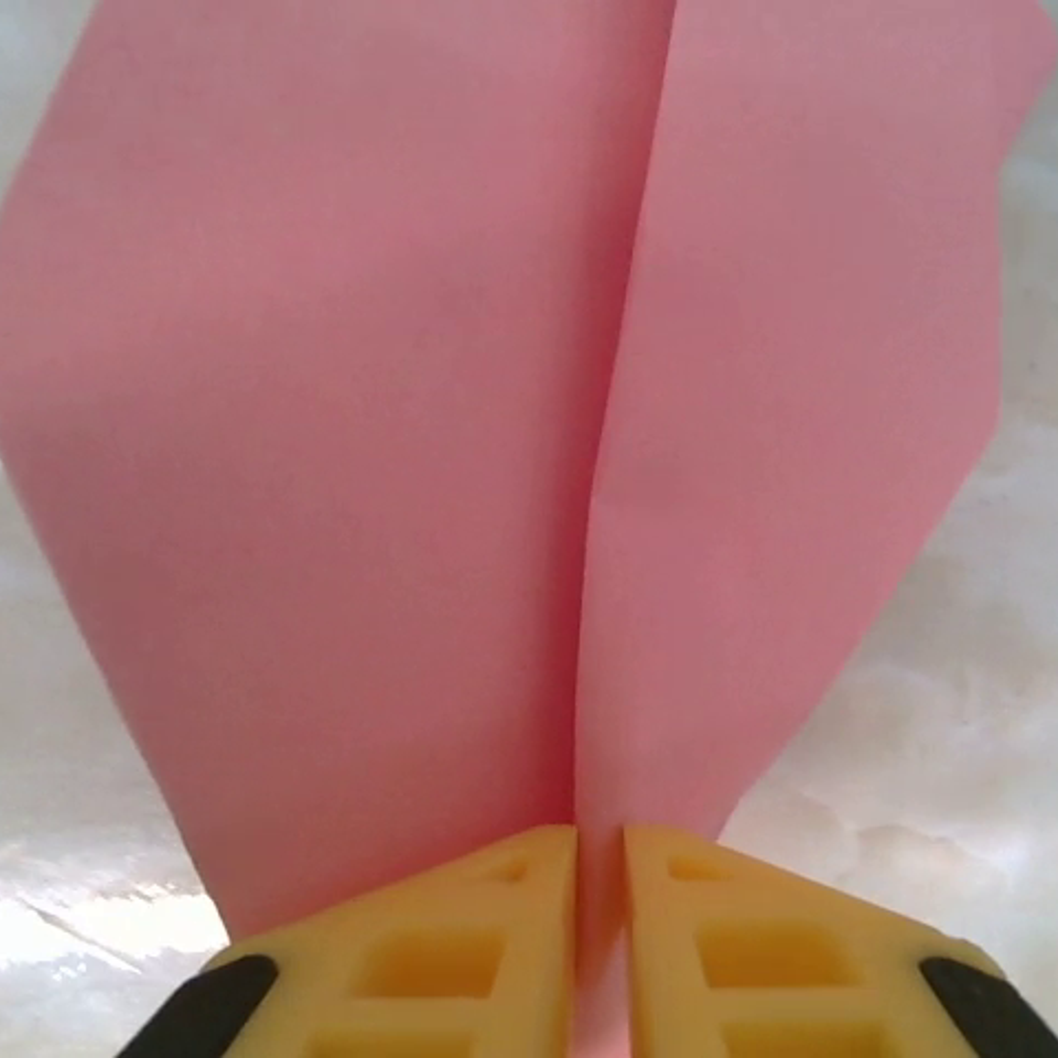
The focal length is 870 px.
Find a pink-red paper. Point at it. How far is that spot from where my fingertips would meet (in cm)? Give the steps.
Where the fingertips would meet: pixel (603, 865), depth ~ 9.3 cm
Pink-red paper: pixel (457, 369), depth ~ 10.5 cm
Ahead = object depth - fingertip depth = 10.5 - 9.3 = 1.2 cm
Right of the fingertips ~ -1.8 cm
Down from the fingertips ~ -5.6 cm
Straight-line distance = sqrt(ahead**2 + right**2 + down**2) = sqrt(1.2**2 + (-1.8)**2 + (-5.6)**2) = 6.0 cm
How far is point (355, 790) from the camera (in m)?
0.111
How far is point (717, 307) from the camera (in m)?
0.111
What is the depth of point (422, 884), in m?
0.076
